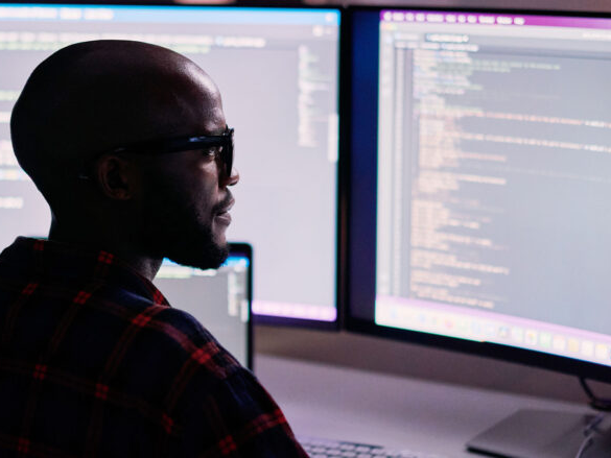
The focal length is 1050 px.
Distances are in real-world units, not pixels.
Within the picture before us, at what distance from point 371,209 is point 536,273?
0.21 metres

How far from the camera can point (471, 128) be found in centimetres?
113

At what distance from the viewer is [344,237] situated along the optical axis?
127 centimetres

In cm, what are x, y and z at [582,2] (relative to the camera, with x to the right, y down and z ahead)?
(33, -27, 125)

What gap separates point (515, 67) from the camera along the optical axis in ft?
3.57

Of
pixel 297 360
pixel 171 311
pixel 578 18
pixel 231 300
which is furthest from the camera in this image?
pixel 297 360

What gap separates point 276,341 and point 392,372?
18 centimetres

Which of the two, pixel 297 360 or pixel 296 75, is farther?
pixel 297 360

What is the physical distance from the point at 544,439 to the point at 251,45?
0.57m

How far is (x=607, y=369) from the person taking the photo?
107 cm

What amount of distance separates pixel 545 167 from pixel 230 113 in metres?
0.40

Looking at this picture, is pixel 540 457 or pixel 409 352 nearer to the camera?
pixel 540 457

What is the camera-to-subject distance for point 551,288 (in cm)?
109

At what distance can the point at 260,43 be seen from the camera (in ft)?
4.14

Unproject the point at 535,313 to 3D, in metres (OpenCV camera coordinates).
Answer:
(0.24, 0.09, 1.11)

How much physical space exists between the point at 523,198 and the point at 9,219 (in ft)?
2.13

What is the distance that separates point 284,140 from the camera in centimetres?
128

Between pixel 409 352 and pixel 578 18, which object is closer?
pixel 578 18

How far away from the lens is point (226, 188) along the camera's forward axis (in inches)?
33.8

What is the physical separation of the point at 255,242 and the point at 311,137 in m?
0.15

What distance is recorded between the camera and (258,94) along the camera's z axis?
1275mm

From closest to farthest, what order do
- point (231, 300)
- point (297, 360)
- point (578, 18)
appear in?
1. point (578, 18)
2. point (231, 300)
3. point (297, 360)

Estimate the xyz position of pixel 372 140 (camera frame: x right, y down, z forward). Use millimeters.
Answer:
(76, -102, 1205)
